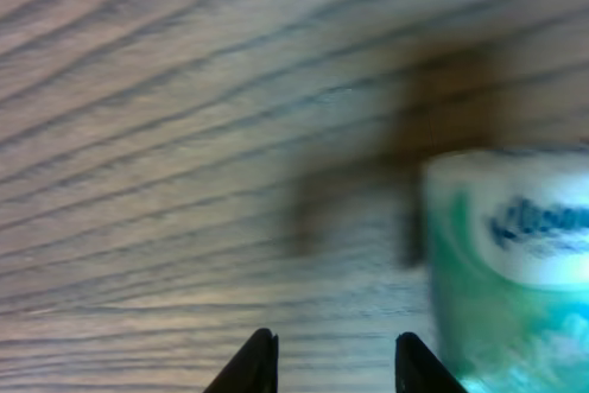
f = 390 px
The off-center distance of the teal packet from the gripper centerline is 0.04 meters right.
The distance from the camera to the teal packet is 0.07 meters.
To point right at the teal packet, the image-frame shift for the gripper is up.
